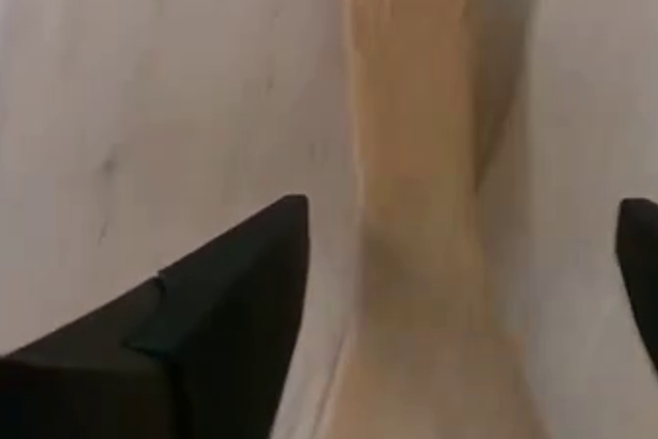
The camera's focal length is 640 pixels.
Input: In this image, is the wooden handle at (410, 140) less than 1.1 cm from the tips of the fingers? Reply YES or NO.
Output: NO.
